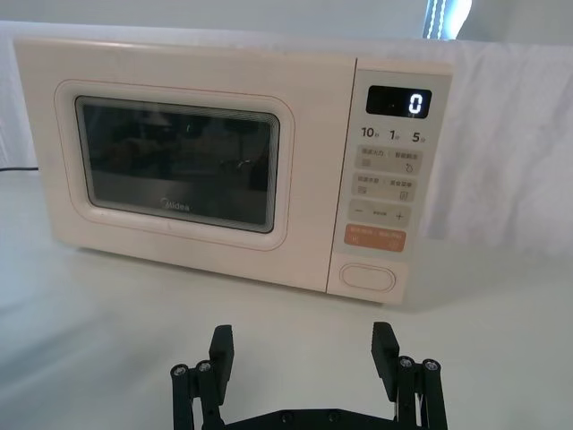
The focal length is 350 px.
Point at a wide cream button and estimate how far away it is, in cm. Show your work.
Location: (367, 277)
Endpoints: (339, 273), (396, 281)
Size in the image = sqrt((396 - 339)**2 + (281 - 273)**2) = 58 px
Actual size ~ 5.9 cm
Distance from the camera = focal length * actual size / size in the image = 350 * 5.9 / 58 = 35.6 cm
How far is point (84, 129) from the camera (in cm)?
37.9
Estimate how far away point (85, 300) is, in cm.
36.5
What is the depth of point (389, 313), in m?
0.38
